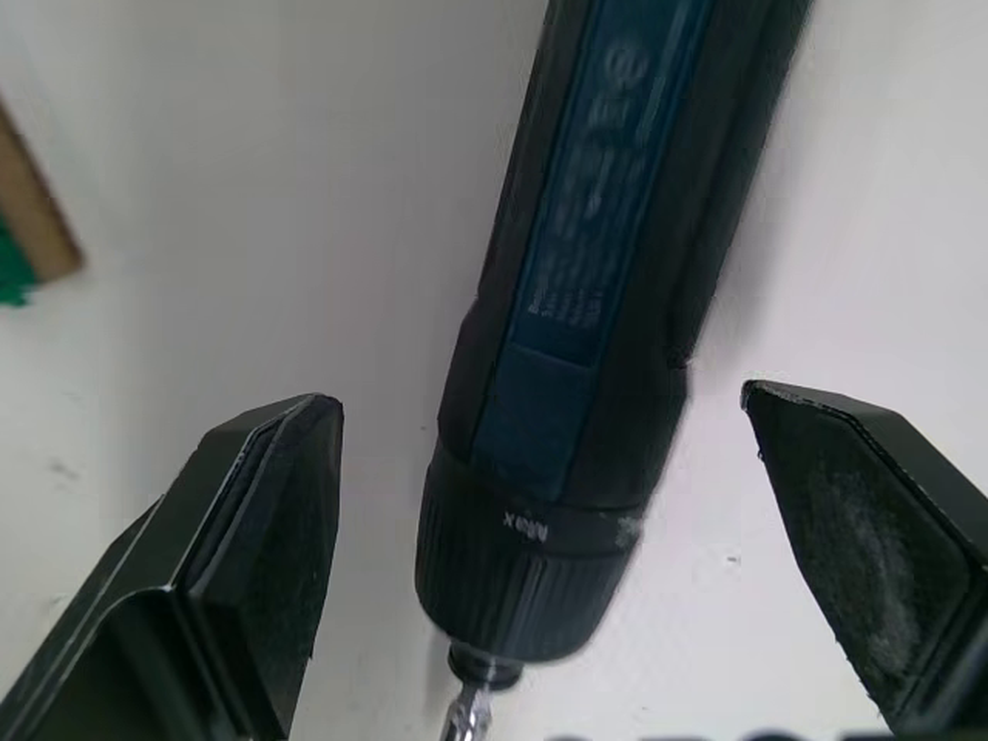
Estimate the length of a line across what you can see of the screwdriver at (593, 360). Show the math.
Physical size ≈ 3.7 cm
Edge pixels: (463, 319), (686, 389)
Size in pixels = √((686 − 463)² + (389 − 319)²) = 234 px
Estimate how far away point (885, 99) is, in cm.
9.9
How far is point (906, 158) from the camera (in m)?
0.102
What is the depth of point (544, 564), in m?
0.098
